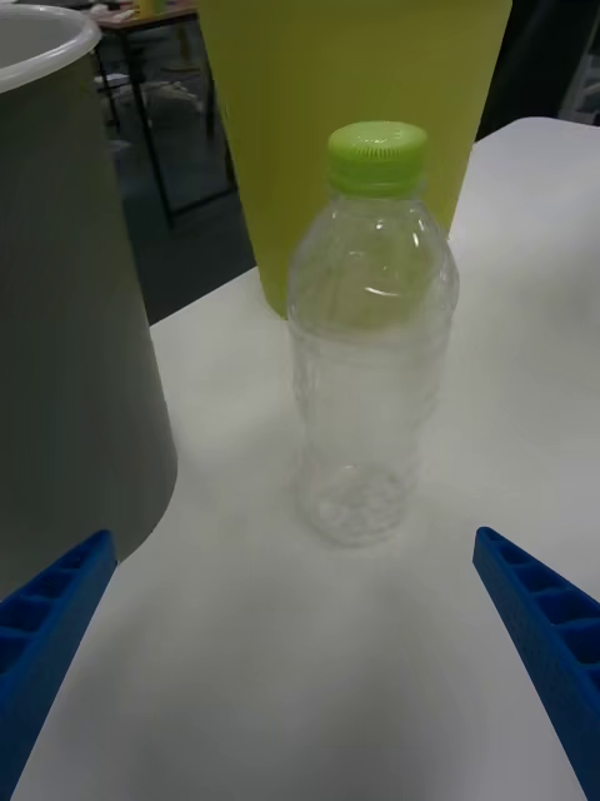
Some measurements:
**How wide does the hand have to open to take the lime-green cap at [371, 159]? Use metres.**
That'd be about 0.028 metres.

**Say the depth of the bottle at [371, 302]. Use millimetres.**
Roughly 161 millimetres.

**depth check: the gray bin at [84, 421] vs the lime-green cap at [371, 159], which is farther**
The gray bin is further.

